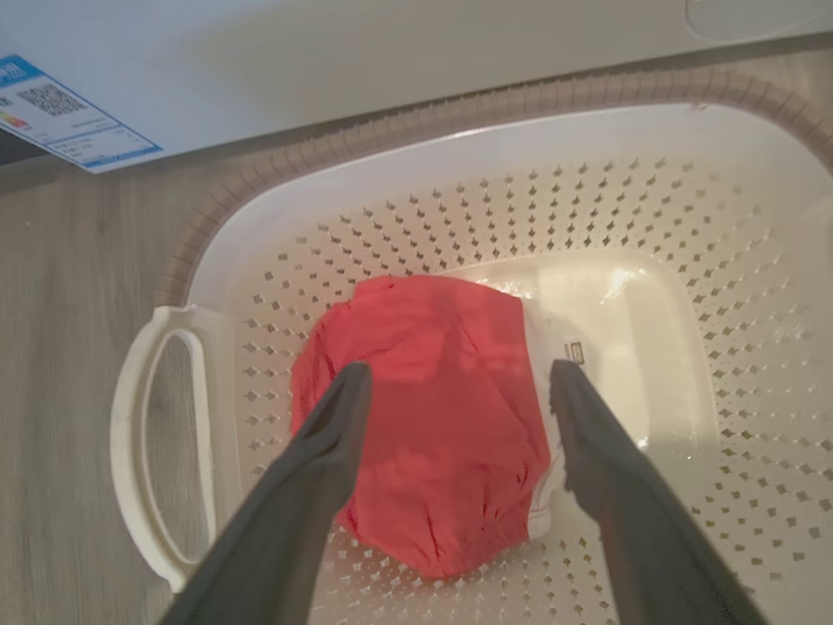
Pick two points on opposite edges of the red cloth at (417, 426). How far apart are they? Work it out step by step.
Real span ≈ 16.9 cm
Edge pixels: (390, 277), (445, 576)
Apparent span = sqrt((445 - 390)^2 + (576 - 277)^2) = 304 px
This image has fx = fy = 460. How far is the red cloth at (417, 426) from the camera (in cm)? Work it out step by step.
Distance from the camera = focal length * real span / apparent span = 460 * 16.9 / 304 = 25.6 cm
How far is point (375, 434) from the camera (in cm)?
23.3
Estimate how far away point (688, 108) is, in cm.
17.7
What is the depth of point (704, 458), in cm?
28.9
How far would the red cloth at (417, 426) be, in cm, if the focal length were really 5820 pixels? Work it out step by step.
Distance from the camera = focal length * real span / apparent span = 5820 * 16.9 / 304 = 323.5 cm
